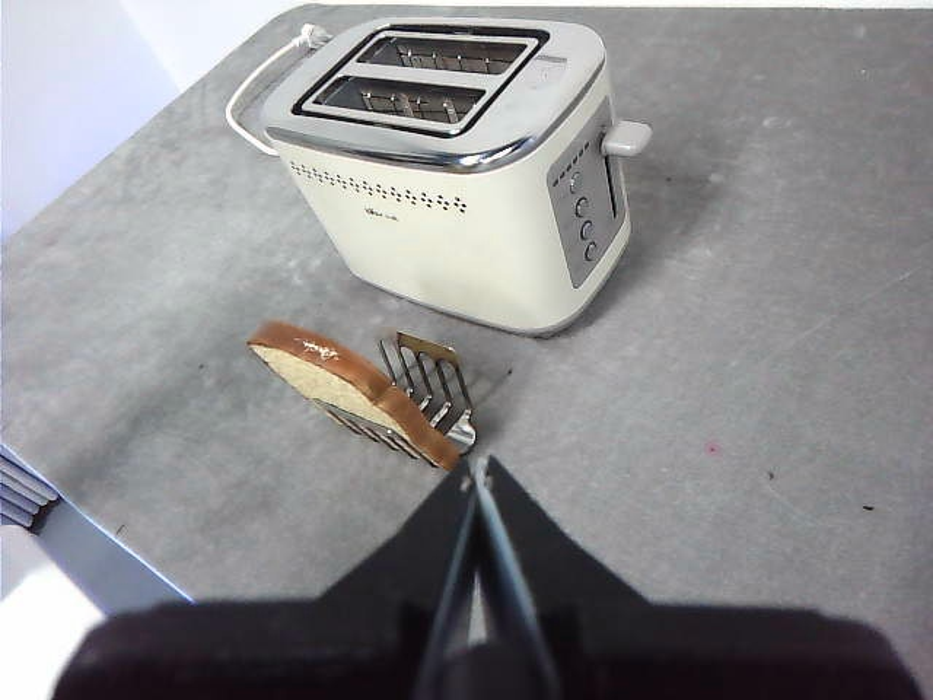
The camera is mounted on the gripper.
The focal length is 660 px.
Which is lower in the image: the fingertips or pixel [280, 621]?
Pixel [280, 621] is lower in the image.

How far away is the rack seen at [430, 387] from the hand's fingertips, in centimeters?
approx 39.5cm

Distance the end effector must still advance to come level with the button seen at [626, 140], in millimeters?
339mm ahead.

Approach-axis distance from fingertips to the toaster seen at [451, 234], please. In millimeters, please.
335mm ahead.

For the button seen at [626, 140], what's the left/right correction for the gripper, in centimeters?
My estimate is 9.5cm to the right.

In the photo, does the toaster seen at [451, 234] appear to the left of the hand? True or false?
true

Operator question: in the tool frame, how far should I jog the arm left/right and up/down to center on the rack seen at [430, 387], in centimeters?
Go 3.7cm to the left and 14.4cm down.

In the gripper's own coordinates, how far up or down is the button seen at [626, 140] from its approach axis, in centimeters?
It's 4.3cm up in the gripper's frame.

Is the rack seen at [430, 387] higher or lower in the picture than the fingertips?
In the picture, the rack seen at [430, 387] appears higher than the fingertips.

